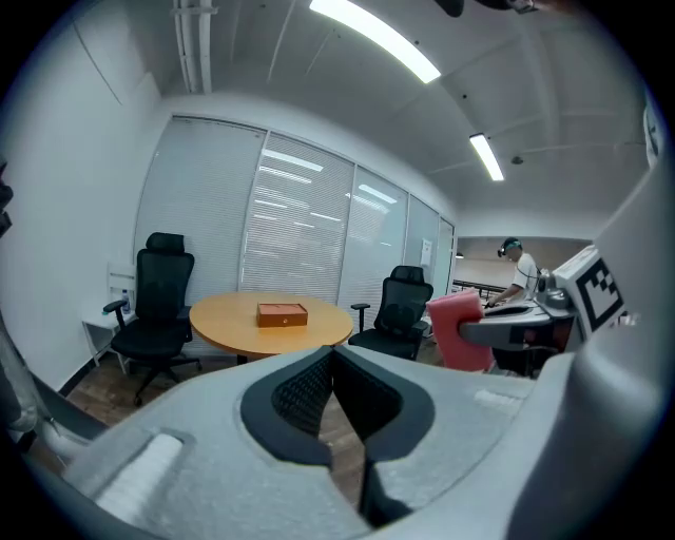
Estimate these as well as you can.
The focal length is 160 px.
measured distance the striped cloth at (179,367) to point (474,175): not visible
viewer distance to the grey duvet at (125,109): no grey duvet visible
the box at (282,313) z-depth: 76 centimetres
